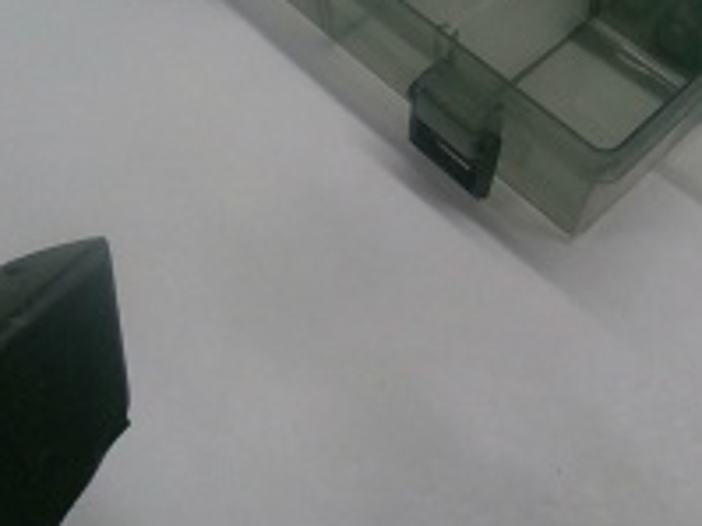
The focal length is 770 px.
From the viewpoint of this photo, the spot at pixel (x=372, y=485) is 17 cm away.
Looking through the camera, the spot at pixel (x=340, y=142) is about 22 cm away.
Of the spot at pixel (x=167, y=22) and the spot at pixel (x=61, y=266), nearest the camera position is the spot at pixel (x=61, y=266).
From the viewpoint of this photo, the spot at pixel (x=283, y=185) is 21 cm away.
